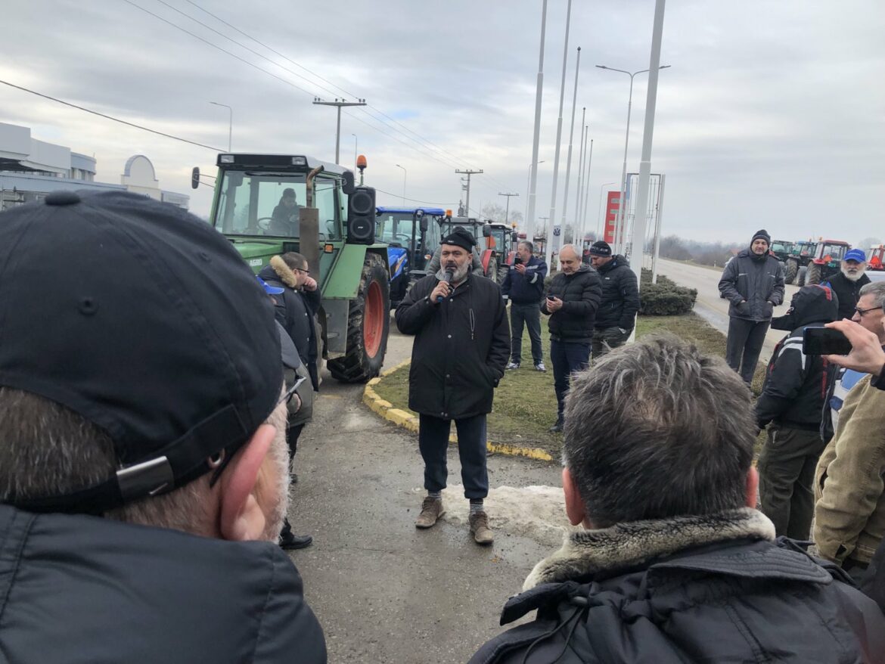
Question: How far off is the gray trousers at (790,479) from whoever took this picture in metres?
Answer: 4.82 metres

